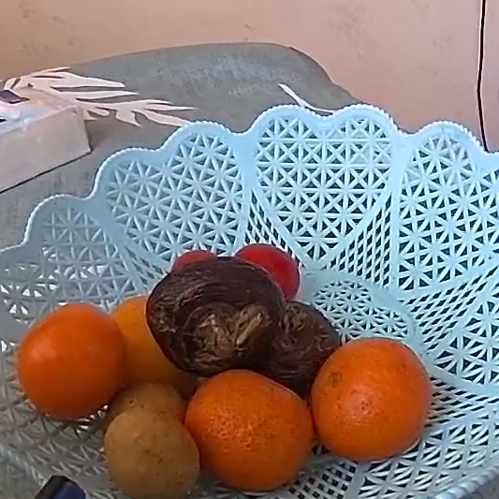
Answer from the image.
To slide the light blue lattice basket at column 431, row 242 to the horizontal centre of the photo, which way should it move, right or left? left
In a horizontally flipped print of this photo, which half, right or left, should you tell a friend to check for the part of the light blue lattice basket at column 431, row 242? left
